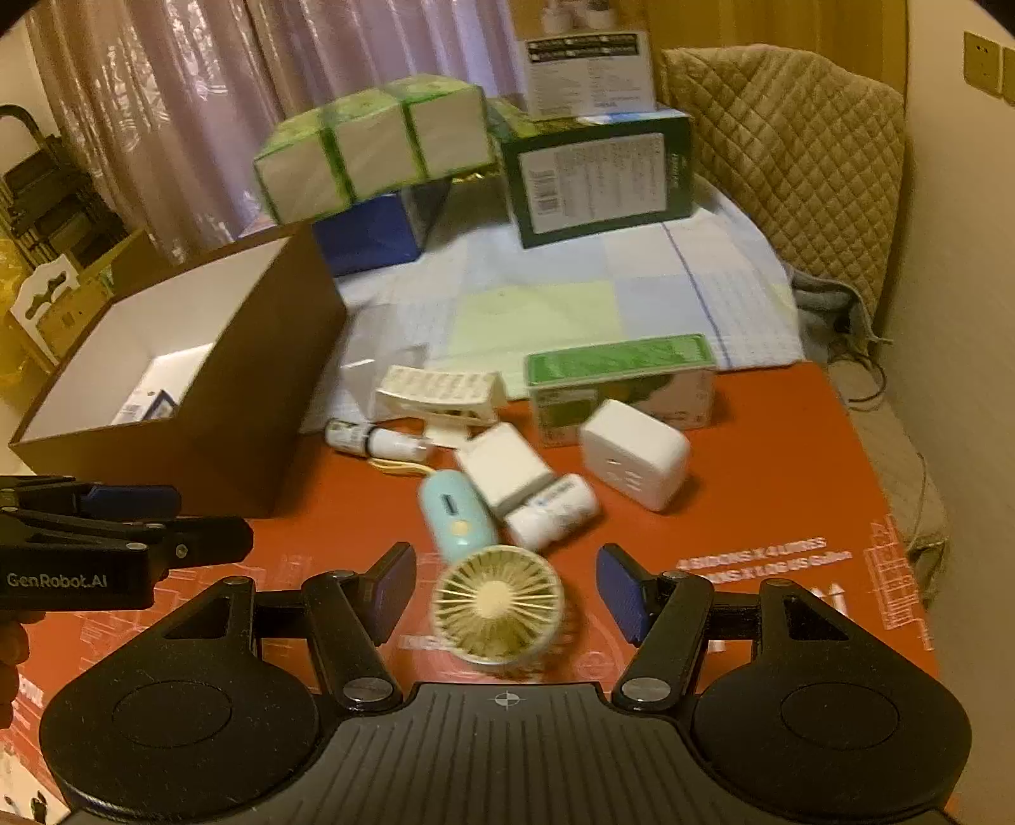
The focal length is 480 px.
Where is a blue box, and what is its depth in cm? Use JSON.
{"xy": [386, 230], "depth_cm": 48.1}
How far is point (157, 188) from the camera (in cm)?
125.4
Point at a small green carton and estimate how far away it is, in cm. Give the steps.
Location: (664, 376)
Opposite edges: (530, 401), (713, 378)
Size in pixels = sqrt((713 - 530)**2 + (401 - 378)**2) = 184 px
True size ~ 11.3 cm
Depth = focal length * true size / size in pixels = 480 * 11.3 / 184 = 29.5 cm
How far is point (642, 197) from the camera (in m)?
0.448
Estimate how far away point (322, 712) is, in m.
0.053
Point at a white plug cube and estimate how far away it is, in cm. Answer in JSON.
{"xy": [632, 450], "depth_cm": 24.3}
